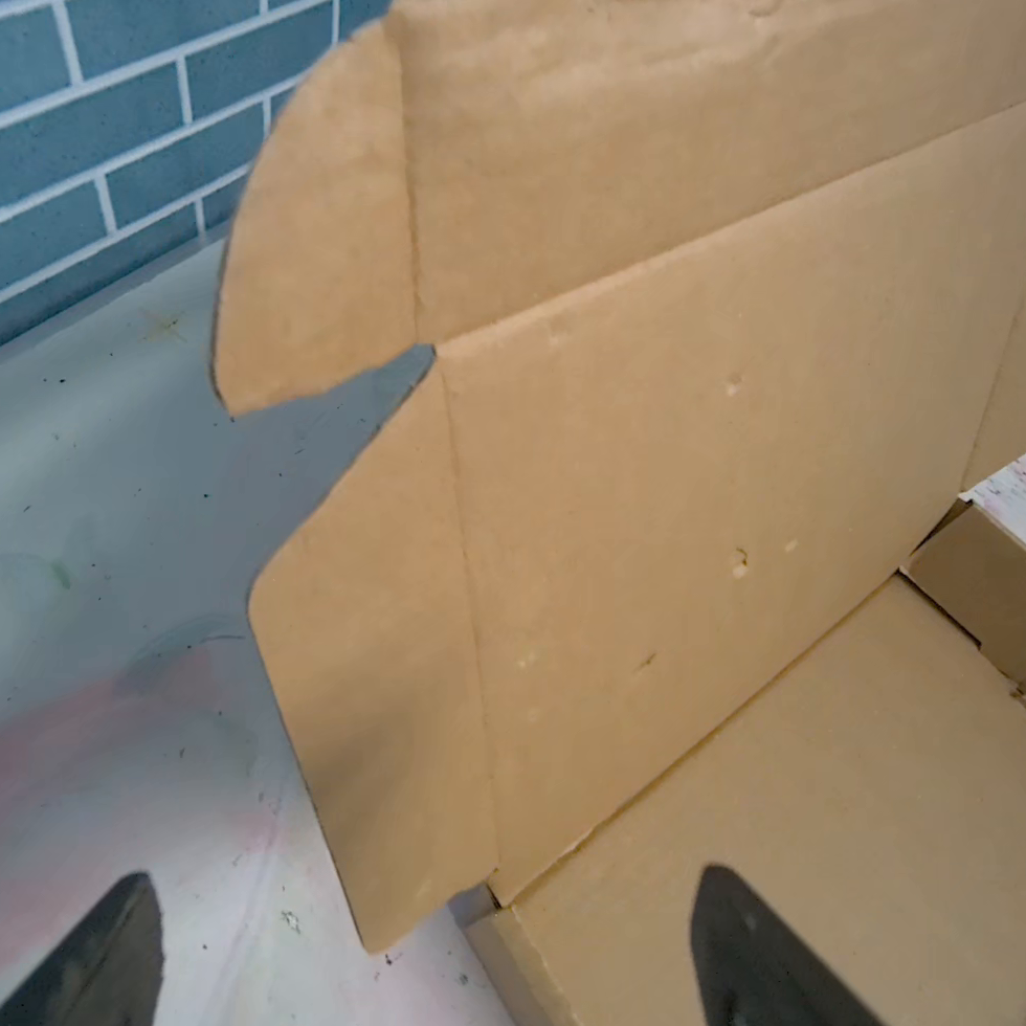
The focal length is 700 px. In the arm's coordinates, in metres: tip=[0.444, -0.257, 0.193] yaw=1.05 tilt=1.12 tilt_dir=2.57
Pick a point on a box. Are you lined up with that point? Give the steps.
Box: at (743, 206)
Going straight down, the gripper lands at: (351, 1002)
Gap right in the image ≈ 0.068 m
Gap up in the image ≈ 0.119 m
Image right, in the arm's axes = (cos(yaw), sin(yaw)) = (cos(1.05), sin(1.05)) = (0.498, 0.867)
Image up, in the arm's axes = (-sin(yaw), cos(yaw)) = (-0.867, 0.498)
Move = gap right × image right + gap up × image up = 0.068 × (0.498, 0.867) + 0.119 × (-0.867, 0.498) = (-0.069, 0.118) m
New position = tip + move = (0.444, -0.257) + (-0.069, 0.118) = (0.375, -0.139) m
Length of the move = √((-0.069)² + 0.118²) = 0.137 m
Lined up (within 0.02 m)? 0.137 ≥ 0.02, so no
